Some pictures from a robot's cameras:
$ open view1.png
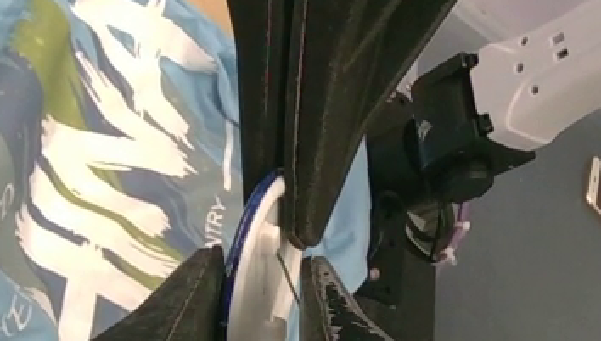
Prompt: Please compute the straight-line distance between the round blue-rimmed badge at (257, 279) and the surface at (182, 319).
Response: 0.034 metres

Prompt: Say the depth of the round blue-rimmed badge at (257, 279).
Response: 0.136 metres

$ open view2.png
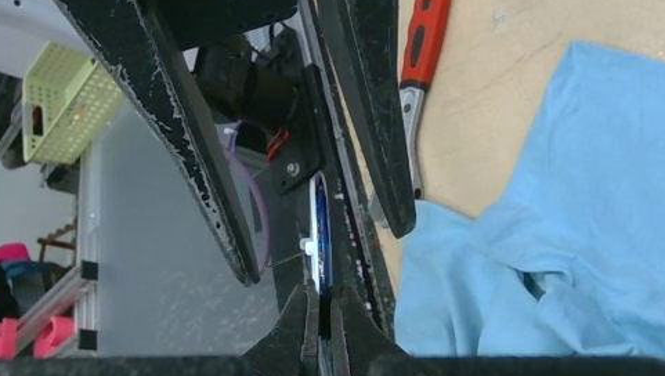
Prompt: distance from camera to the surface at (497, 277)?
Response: 0.414 metres

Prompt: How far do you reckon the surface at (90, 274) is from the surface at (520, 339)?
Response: 0.731 metres

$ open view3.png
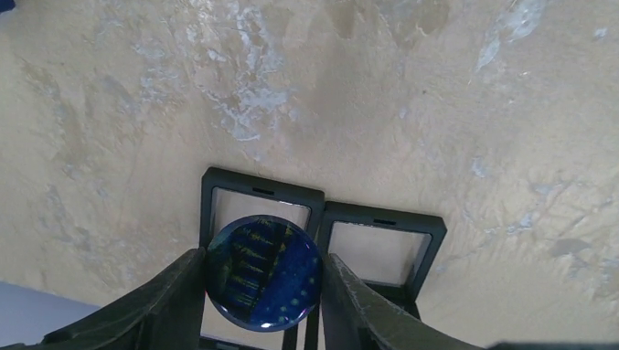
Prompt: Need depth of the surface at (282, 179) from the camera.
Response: 0.224 metres

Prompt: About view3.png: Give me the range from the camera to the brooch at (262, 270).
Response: 0.132 metres

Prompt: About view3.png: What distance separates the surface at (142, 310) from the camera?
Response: 0.085 metres

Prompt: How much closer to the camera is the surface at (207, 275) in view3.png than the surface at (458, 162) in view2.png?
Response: 0.353 metres

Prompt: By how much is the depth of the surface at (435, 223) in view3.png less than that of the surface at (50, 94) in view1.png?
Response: 0.196 metres

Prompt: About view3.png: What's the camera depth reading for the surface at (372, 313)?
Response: 0.087 metres

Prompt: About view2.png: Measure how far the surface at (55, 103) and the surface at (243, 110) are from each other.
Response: 0.734 metres

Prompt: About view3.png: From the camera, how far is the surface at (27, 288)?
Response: 0.316 metres

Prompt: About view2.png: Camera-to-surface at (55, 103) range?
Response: 1.176 metres

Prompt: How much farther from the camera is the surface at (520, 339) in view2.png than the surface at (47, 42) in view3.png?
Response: 0.200 metres

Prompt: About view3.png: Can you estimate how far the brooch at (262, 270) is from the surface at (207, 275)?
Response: 0.019 metres

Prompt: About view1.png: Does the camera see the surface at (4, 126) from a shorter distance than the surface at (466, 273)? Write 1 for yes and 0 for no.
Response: 1

